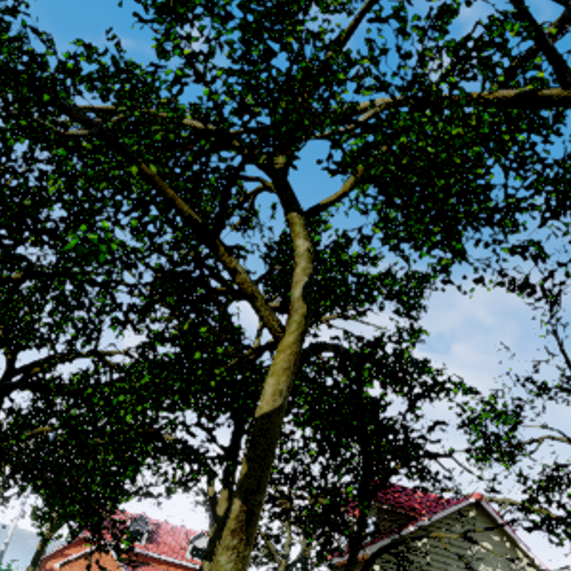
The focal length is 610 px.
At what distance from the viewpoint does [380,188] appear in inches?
631

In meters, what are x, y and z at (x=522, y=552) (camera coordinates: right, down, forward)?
(9.88, 11.05, 26.80)

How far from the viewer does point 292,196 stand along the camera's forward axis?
15.2m

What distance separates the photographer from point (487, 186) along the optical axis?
1575 cm

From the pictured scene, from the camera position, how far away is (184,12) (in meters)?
14.6

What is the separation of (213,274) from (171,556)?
50972 millimetres

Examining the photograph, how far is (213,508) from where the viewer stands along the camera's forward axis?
2695 centimetres

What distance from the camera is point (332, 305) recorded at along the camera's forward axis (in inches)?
842

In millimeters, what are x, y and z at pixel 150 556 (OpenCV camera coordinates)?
(-12825, 25144, 59121)

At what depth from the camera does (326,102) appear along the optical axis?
10999mm

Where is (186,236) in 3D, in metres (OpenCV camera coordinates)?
(-3.58, -1.87, 21.87)

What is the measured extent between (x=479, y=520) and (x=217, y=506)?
11.2 meters

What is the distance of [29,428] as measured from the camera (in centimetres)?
1962

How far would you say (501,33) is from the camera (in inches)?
372
